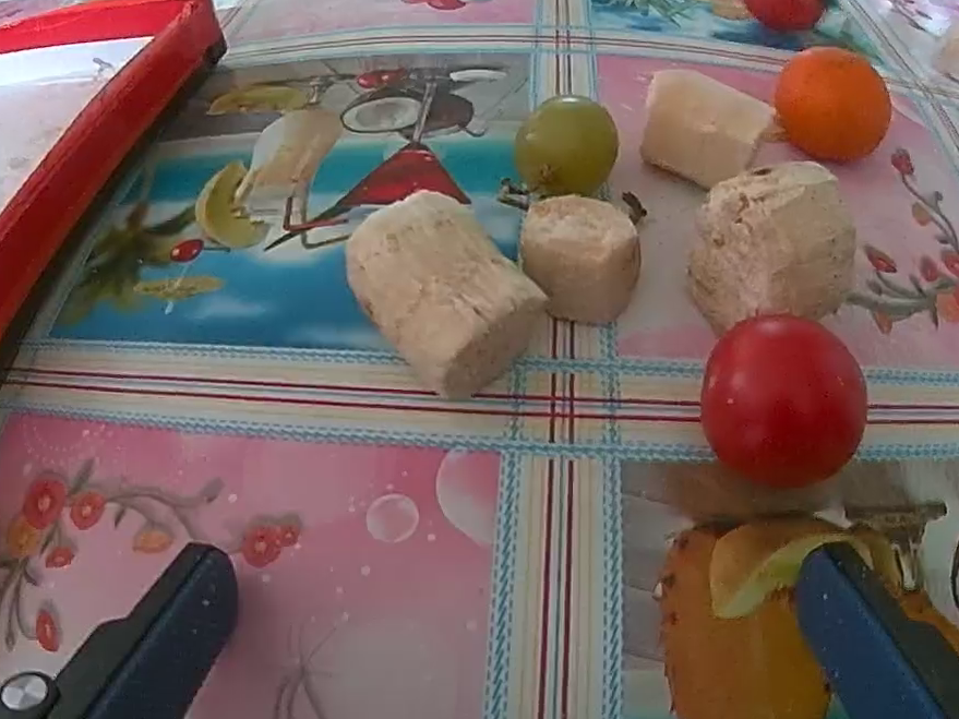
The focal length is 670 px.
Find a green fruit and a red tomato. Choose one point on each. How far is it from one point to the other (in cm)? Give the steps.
Green fruit: at (564, 147), depth: about 15.2 cm
Red tomato: at (782, 388), depth: about 10.5 cm
Gap across the image: about 6.4 cm
Depth gap = 15.2 - 10.5 = 4.7 cm
Total distance = sqrt(gap across the image^2 + depth gap^2) = sqrt(6.4^2 + 4.7^2) = 7.9 cm
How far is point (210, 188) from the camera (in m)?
0.173
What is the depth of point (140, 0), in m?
0.198
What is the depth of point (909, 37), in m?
0.242
